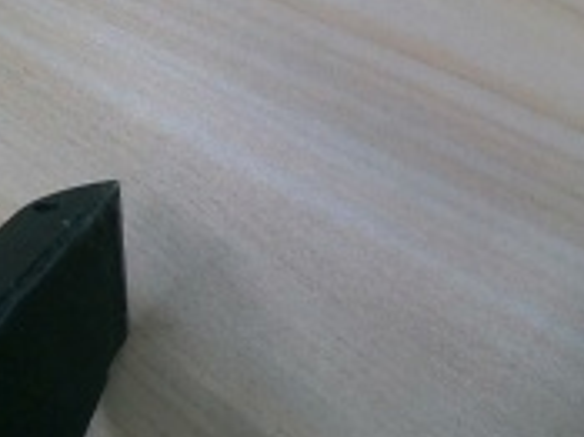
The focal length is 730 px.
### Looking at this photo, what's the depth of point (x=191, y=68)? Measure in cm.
12.5 cm

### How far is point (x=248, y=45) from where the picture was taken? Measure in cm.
12.7 cm

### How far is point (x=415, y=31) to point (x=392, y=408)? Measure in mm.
66 mm

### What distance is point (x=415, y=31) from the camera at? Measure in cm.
12.7 cm

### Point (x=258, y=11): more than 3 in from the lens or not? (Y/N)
Y

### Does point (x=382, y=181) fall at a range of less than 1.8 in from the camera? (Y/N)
N

